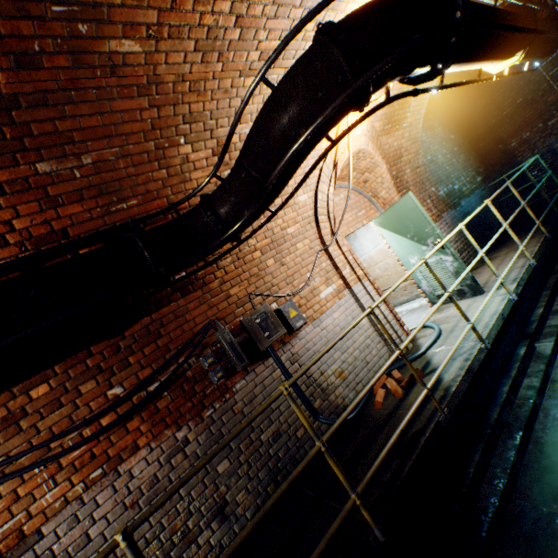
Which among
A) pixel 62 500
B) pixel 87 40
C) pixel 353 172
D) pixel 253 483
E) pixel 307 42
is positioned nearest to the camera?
pixel 87 40

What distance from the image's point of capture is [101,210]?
2.71 metres

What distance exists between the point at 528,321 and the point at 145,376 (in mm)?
5619

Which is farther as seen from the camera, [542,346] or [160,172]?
[542,346]

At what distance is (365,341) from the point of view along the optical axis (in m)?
4.59

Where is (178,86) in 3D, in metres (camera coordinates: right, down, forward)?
(-0.87, -1.66, 2.56)

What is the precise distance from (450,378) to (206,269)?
3.10 m

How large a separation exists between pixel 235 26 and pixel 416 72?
4.65ft

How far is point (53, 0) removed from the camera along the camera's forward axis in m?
1.55

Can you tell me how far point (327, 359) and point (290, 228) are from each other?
2.00m

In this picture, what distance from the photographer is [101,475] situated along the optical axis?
2677 millimetres

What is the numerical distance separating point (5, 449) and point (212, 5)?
3796mm

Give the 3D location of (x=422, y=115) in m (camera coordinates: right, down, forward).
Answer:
(3.13, -3.55, 6.41)

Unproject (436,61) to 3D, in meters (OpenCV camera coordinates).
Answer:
(1.12, -1.54, 2.10)

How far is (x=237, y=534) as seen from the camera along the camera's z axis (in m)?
2.97

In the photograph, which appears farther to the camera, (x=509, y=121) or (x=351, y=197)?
(x=509, y=121)

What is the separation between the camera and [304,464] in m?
2.12

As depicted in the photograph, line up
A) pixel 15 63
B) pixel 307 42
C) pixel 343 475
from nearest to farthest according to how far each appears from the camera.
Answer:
pixel 15 63 → pixel 343 475 → pixel 307 42

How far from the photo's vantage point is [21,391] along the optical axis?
254cm

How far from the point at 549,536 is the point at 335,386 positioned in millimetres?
2292

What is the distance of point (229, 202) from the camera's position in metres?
2.63

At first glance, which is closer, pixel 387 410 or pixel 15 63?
pixel 15 63

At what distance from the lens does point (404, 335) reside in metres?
4.77
